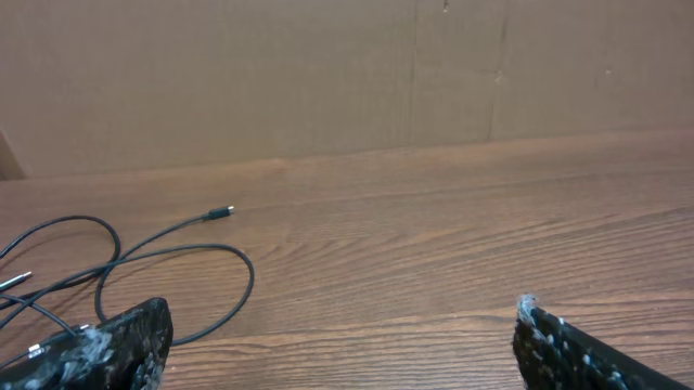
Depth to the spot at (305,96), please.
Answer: Approx. 57.7 cm
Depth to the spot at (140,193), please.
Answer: Approx. 53.0 cm
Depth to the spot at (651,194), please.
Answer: Approx. 45.1 cm
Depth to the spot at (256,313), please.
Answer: Approx. 31.6 cm
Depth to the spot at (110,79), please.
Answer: Approx. 53.9 cm
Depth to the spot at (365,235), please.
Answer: Approx. 41.0 cm
